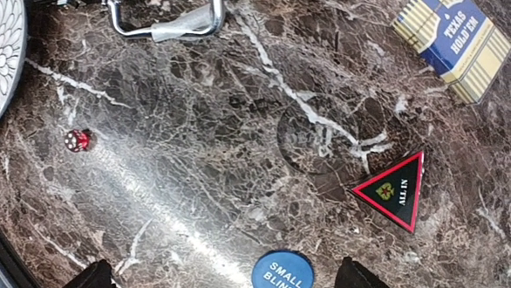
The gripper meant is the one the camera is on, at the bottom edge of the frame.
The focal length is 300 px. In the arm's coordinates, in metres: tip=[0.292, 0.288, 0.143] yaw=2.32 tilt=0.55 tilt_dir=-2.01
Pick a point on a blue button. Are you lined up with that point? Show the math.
Blue button: pixel (282, 273)
Going straight down, the gripper lands at: (263, 207)
Gap right in the image ≈ 0.016 m
Gap up in the image ≈ -0.053 m
Image right, in the arm's axes = (cos(yaw), sin(yaw)) = (cos(2.32), sin(2.32)) = (-0.681, 0.732)
Image up, in the arm's axes = (-sin(yaw), cos(yaw)) = (-0.732, -0.681)
Move = gap right · image right + gap up · image up = 0.016 · (-0.681, 0.732) + (-0.053) · (-0.732, -0.681) = (0.028, 0.048) m
Goal = tip + move = (0.292, 0.288) + (0.028, 0.048) = (0.320, 0.336) m
Length of the move = √(0.028² + 0.048²) = 0.056 m
Lined up (within 0.02 m)? 0.056 ≥ 0.02, so no
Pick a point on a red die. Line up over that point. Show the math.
Red die: pixel (78, 140)
Going straight down, the gripper lands at: (263, 207)
Gap right in the image ≈ -0.162 m
Gap up in the image ≈ 0.052 m
Image right, in the arm's axes = (cos(yaw), sin(yaw)) = (cos(2.32), sin(2.32)) = (-0.681, 0.732)
Image up, in the arm's axes = (-sin(yaw), cos(yaw)) = (-0.732, -0.681)
Move = gap right · image right + gap up · image up = -0.162 · (-0.681, 0.732) + 0.052 · (-0.732, -0.681) = (0.072, -0.154) m
Goal = tip + move = (0.292, 0.288) + (0.072, -0.154) = (0.364, 0.134) m
Length of the move = √(0.072² + (-0.154)²) = 0.170 m
Lined up already (within 0.02 m)? 0.170 ≥ 0.02, so no
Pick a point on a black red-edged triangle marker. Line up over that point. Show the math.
Black red-edged triangle marker: pixel (391, 192)
Going straight down, the gripper lands at: (263, 207)
Gap right in the image ≈ 0.094 m
Gap up in the image ≈ 0.012 m
Image right, in the arm's axes = (cos(yaw), sin(yaw)) = (cos(2.32), sin(2.32)) = (-0.681, 0.732)
Image up, in the arm's axes = (-sin(yaw), cos(yaw)) = (-0.732, -0.681)
Move = gap right · image right + gap up · image up = 0.094 · (-0.681, 0.732) + 0.012 · (-0.732, -0.681) = (-0.073, 0.061) m
Goal = tip + move = (0.292, 0.288) + (-0.073, 0.061) = (0.219, 0.349) m
Length of the move = √((-0.073)² + 0.061²) = 0.095 m
Lined up already (within 0.02 m)? 0.095 ≥ 0.02, so no
